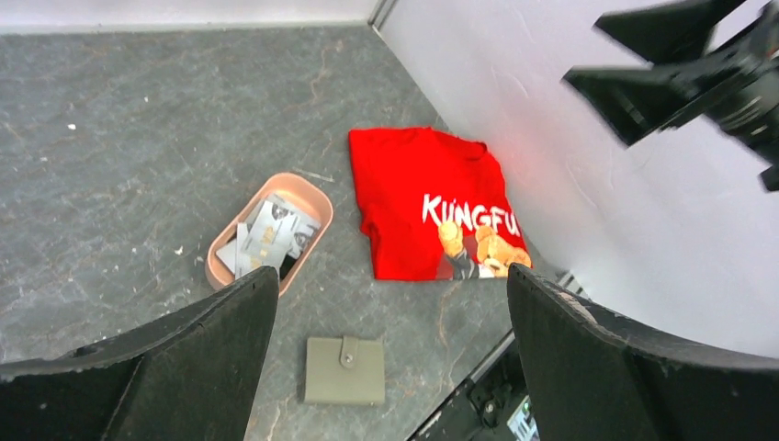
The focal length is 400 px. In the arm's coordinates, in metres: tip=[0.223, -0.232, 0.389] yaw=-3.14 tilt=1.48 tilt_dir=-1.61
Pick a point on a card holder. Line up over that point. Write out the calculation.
Card holder: pixel (344, 360)
Spot straight below the gripper: (228, 411)
Offset right in the picture ≈ 0.123 m
Offset up in the picture ≈ 0.064 m
Picture right, in the arm's axes = (cos(yaw), sin(yaw)) = (cos(-3.14), sin(-3.14)) = (-1.000, -0.002)
Picture up, in the arm's axes = (-sin(yaw), cos(yaw)) = (0.002, -1.000)
Move = offset right * picture right + offset up * picture up = 0.123 * (-1.000, -0.002) + 0.064 * (0.002, -1.000) = (-0.123, -0.064) m
Target = tip + move = (0.223, -0.232) + (-0.123, -0.064) = (0.100, -0.296) m
Distance to move = sqrt((-0.123)^2 + (-0.064)^2) = 0.139 m
Lined up to begin with (within 0.02 m)? 0.139 >= 0.02, so no
